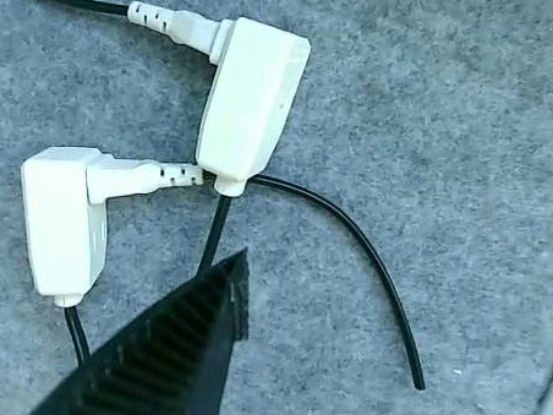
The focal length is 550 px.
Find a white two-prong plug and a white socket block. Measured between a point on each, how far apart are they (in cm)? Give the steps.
White two-prong plug: pixel (70, 181), depth: about 18.0 cm
White socket block: pixel (262, 64), depth: about 16.2 cm
Offset across the image: about 7.2 cm
Depth offset = 18.0 - 16.2 = 1.8 cm
Distance = sqrt(offset across the image^2 + depth offset^2) = sqrt(7.2^2 + 1.8^2) = 7.4 cm
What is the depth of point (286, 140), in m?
0.196
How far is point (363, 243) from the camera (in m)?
0.200
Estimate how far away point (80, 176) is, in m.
0.180
